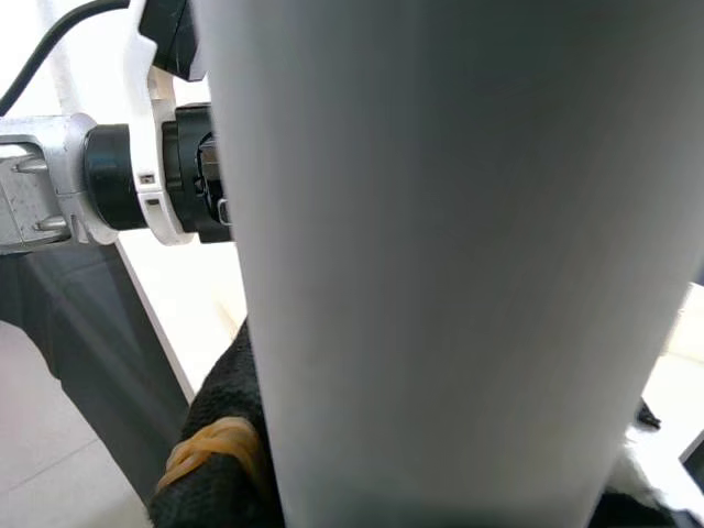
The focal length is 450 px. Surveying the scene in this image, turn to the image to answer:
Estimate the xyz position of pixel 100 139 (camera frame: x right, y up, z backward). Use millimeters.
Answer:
(-98, 47, -174)

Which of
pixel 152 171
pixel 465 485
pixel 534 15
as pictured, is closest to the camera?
pixel 534 15

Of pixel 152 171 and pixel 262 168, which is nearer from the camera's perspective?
pixel 262 168

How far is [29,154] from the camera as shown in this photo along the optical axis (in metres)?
0.166

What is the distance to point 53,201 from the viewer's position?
17.4 cm

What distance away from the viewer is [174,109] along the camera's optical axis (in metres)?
0.174

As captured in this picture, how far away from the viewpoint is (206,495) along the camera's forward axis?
6.0cm

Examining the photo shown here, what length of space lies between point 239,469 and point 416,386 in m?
0.030

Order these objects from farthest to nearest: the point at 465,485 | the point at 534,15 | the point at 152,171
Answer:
the point at 152,171 > the point at 465,485 > the point at 534,15

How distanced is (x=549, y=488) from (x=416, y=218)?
0.044m

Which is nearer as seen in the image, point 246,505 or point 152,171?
point 246,505

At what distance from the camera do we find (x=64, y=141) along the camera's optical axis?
0.167 metres

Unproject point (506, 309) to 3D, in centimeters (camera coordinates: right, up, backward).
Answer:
(1.7, -0.5, -4.8)

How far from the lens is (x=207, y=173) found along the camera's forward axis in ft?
0.563

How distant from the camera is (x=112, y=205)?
0.589 feet

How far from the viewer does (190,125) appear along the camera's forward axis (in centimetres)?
16.9

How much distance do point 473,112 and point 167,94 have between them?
16.2 centimetres

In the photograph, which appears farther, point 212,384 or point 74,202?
point 74,202

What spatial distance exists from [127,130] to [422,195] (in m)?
0.166

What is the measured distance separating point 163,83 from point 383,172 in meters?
0.158

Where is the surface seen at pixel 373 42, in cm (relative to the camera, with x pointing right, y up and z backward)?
(0.2, 2.0, -4.2)

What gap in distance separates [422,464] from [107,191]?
0.167 meters

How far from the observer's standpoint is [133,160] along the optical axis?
169 millimetres
